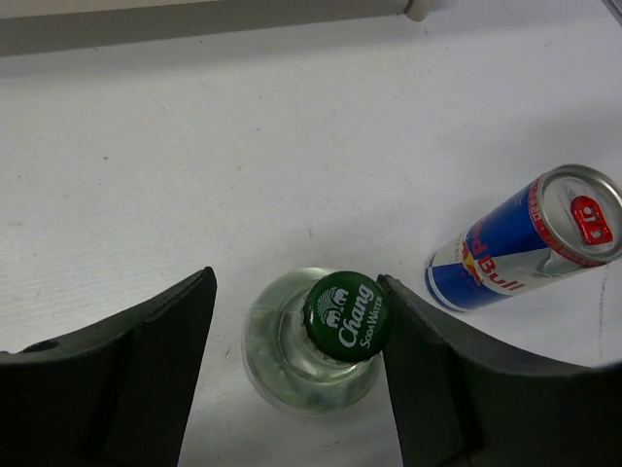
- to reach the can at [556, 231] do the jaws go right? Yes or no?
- yes
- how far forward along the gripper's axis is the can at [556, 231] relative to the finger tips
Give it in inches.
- 1.4 inches
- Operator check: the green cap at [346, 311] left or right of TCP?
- right
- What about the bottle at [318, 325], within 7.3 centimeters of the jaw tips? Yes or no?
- yes
